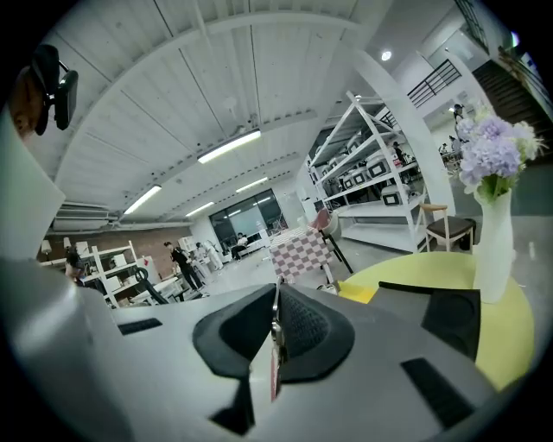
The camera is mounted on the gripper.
**Would the spot at (239, 172) be more than 3 m from the camera in this shot? Return a boolean.**
true

**Which one is less deep in the scene, the spot at (222, 179) or the spot at (258, 271)?**
the spot at (258, 271)

**Estimate how far from the lens the spot at (298, 251) is.**
roughly 1.54 m

**Length of the straight line joining the spot at (222, 179) and the spot at (298, 251)?**
roughly 3.78 m

